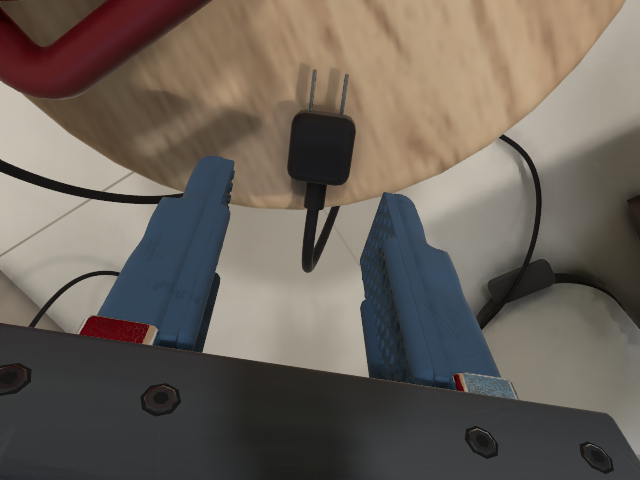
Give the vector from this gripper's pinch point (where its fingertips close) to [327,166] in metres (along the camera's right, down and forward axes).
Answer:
(0.009, -0.021, 0.035)

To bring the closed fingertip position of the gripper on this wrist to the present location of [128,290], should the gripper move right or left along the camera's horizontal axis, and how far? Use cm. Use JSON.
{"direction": "left", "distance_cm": 2.9}

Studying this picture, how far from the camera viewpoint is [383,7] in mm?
181

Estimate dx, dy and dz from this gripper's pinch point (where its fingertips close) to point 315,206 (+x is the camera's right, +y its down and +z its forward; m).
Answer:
(0.004, -0.006, 0.047)

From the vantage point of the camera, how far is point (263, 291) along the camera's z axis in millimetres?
798

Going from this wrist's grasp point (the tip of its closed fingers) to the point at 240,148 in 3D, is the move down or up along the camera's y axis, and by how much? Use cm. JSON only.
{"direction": "up", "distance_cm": 3.2}

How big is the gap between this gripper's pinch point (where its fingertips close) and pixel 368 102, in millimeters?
72

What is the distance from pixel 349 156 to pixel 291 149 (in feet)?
0.077

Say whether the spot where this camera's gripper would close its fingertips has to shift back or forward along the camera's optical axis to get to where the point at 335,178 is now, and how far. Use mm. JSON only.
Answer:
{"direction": "forward", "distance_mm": 37}

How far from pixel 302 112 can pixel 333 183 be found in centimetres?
3.1

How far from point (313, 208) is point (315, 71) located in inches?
2.17

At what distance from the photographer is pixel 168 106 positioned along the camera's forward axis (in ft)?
0.666

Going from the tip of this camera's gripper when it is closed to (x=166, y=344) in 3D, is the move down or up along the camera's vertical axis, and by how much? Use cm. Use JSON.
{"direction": "down", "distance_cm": 2.7}

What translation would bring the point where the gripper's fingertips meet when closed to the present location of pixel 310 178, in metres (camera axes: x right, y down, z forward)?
(0.002, -0.016, 0.037)

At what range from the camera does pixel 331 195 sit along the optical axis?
21.8 cm

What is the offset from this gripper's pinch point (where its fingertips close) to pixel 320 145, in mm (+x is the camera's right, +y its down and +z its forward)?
(6, -29, 32)

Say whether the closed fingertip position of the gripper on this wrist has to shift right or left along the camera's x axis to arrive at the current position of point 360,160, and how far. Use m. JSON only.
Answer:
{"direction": "right", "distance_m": 0.024}

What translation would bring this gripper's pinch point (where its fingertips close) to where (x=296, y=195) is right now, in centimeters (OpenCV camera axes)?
(-0.5, -1.2, 6.5)

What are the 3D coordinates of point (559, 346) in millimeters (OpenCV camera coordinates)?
(318, 142, 624)

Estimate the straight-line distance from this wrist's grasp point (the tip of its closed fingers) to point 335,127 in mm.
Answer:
47
